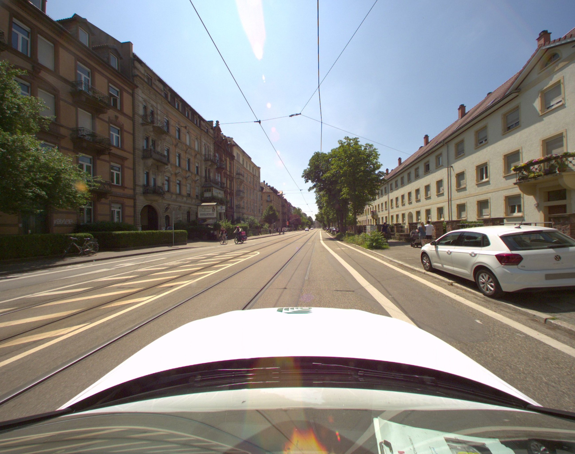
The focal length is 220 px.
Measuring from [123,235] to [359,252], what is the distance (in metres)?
15.4

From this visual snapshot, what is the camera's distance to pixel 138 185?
22069mm

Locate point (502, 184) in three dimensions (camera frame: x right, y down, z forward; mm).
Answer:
(15638, -3021, 15977)

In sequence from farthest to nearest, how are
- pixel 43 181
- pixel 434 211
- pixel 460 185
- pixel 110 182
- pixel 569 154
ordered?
pixel 434 211 → pixel 460 185 → pixel 110 182 → pixel 569 154 → pixel 43 181

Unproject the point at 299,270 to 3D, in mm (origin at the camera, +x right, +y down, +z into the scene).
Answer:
(281, 1539, 7543)

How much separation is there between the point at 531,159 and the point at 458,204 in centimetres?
884

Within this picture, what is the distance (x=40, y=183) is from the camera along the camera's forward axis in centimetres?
955

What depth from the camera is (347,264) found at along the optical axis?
8.30 metres

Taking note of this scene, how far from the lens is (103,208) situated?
1869cm

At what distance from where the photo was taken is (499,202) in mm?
16250

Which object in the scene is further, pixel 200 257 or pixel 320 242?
pixel 320 242

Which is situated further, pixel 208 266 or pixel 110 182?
pixel 110 182

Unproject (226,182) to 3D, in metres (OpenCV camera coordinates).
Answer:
(-13.20, -8.64, 43.70)

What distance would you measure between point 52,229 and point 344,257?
65.3 ft

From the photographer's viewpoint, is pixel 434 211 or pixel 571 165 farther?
pixel 434 211

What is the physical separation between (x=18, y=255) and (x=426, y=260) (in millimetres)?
17168

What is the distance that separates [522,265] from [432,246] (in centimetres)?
269

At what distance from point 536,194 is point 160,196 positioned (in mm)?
31325

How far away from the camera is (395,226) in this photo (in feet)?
70.4

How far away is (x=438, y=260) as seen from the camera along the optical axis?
6.51m

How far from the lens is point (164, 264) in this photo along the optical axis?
30.4 ft

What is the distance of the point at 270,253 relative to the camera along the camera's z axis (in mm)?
12606

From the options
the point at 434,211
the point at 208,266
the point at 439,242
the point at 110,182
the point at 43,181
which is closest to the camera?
the point at 439,242
